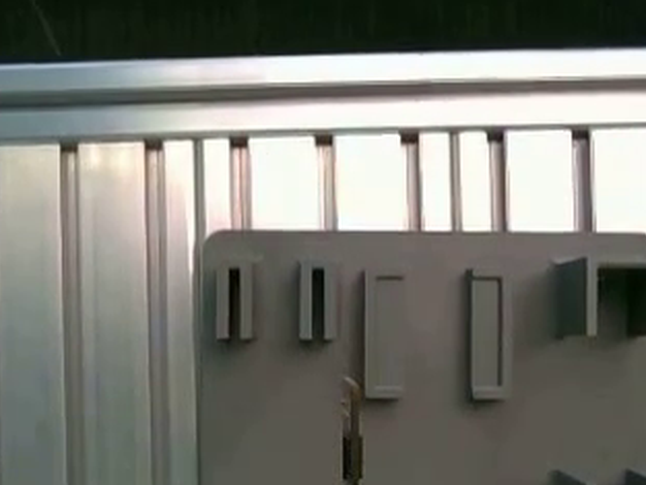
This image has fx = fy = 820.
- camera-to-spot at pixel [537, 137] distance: 389 mm.
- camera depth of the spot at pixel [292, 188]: 383 mm.
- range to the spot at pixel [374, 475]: 362 mm.
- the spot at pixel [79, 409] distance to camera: 368 mm.
